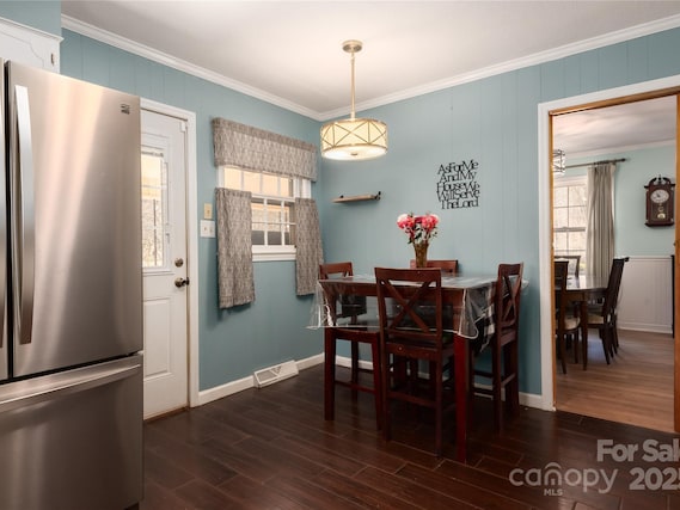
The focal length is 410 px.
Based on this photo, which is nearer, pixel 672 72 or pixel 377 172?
pixel 672 72

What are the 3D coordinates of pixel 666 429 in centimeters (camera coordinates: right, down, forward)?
(211, 113, 265)

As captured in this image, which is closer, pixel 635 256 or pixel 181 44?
pixel 181 44

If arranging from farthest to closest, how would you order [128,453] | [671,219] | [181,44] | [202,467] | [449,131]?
[671,219], [449,131], [181,44], [202,467], [128,453]

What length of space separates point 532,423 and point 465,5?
2.71 meters

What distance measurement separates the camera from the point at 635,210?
18.8 ft

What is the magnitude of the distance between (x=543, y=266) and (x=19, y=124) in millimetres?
3148

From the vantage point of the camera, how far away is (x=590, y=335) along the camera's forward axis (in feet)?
18.4

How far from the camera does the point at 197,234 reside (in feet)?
10.4

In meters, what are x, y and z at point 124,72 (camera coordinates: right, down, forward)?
(-1.47, -1.25, 2.78)

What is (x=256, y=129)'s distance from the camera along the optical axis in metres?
3.62

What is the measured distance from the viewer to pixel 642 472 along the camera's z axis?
2.17 m

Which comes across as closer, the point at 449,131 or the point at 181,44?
the point at 181,44

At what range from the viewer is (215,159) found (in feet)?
10.9

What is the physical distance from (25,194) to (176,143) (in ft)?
5.86

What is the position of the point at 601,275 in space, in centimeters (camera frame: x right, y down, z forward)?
(375, 29, 585)

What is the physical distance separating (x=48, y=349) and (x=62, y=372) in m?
0.11

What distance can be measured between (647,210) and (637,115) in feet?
5.78

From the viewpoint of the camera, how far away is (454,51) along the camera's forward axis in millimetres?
2984

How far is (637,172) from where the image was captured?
18.7ft

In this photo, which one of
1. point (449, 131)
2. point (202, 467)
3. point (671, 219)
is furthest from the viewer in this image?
point (671, 219)

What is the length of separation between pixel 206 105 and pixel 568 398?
3709mm

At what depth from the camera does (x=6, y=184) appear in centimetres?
141
